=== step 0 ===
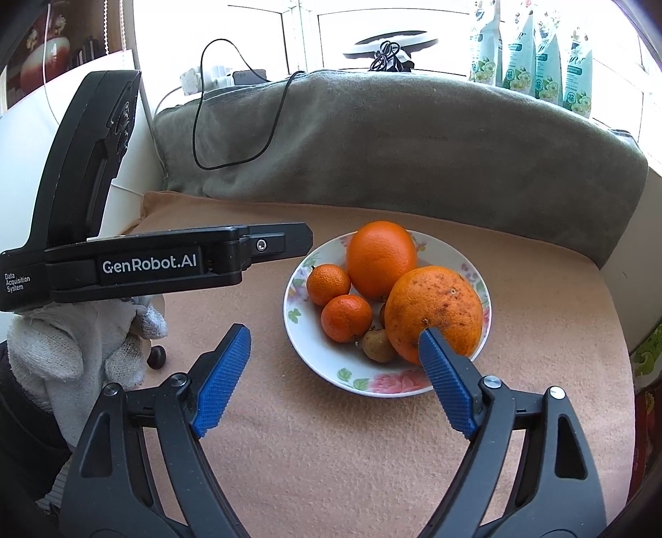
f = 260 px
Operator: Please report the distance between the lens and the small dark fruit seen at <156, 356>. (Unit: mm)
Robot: 189 millimeters
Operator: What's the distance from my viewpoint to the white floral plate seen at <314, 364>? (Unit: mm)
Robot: 169 millimeters
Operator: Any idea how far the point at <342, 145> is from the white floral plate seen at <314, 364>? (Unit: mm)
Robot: 232 millimeters
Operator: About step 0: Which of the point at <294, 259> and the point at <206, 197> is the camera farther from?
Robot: the point at <206, 197>
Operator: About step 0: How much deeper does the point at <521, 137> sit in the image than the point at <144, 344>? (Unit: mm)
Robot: 77 millimeters
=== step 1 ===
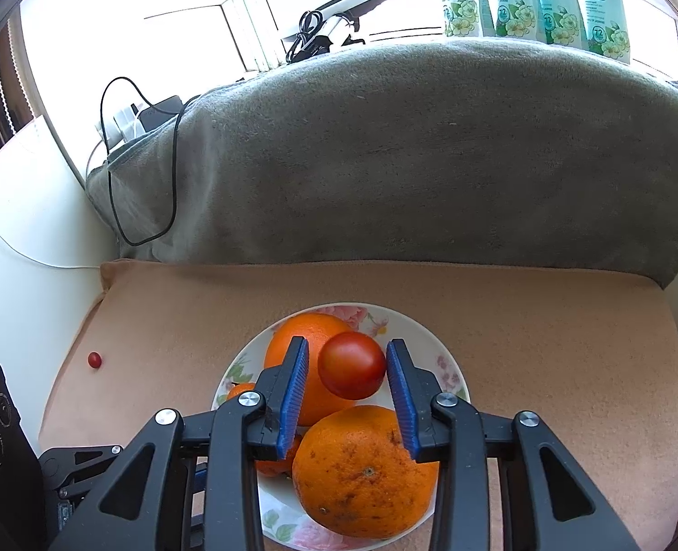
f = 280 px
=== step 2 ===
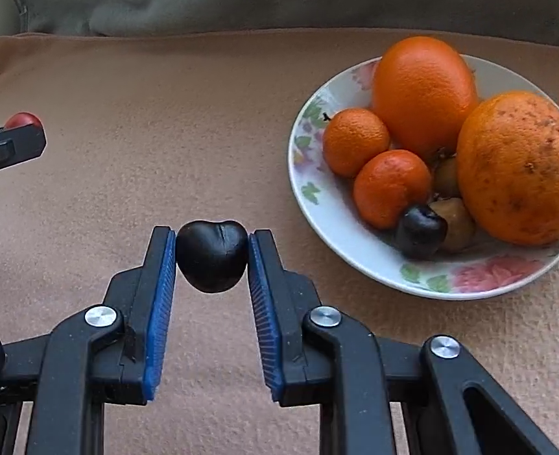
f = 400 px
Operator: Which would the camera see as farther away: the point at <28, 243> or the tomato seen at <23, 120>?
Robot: the point at <28, 243>
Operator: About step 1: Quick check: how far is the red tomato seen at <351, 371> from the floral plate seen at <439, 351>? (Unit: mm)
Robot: 86 millimeters
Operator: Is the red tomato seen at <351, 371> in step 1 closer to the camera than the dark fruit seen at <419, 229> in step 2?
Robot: yes
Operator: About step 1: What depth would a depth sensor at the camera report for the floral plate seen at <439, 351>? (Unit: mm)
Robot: 169 millimeters
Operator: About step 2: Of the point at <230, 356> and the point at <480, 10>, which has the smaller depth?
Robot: the point at <230, 356>
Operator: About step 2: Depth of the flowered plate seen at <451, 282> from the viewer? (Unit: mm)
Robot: 165 millimeters
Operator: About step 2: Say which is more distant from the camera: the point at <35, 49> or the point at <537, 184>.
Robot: the point at <35, 49>
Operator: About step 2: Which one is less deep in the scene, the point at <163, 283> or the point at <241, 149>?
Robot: the point at <163, 283>
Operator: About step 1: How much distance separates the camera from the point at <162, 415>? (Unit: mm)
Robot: 65 millimeters
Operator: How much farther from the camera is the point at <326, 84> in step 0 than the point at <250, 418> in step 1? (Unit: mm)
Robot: 170 millimeters
